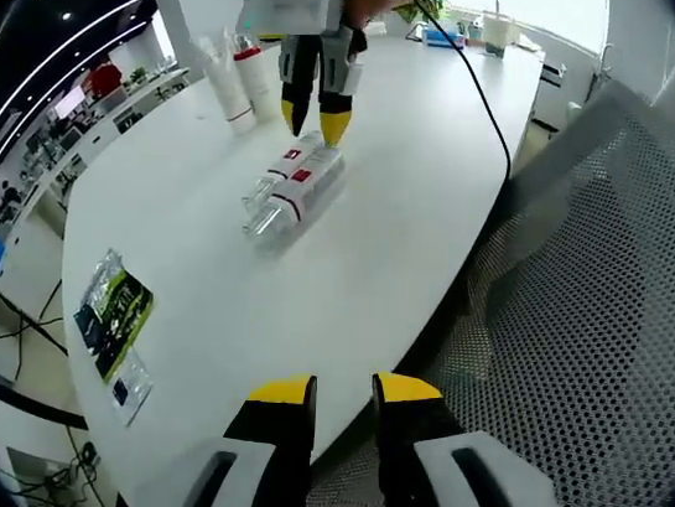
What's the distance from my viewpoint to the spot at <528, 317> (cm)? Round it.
Looks like 13 centimetres.
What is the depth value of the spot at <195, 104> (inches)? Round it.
About 22 inches from the camera.
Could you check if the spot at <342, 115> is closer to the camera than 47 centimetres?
Yes.
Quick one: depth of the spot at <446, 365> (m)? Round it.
Roughly 0.15 metres from the viewpoint.
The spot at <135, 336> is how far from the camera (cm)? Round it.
The camera is 19 centimetres from the spot at <135, 336>.
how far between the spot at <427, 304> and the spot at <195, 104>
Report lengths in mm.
755 millimetres or so.
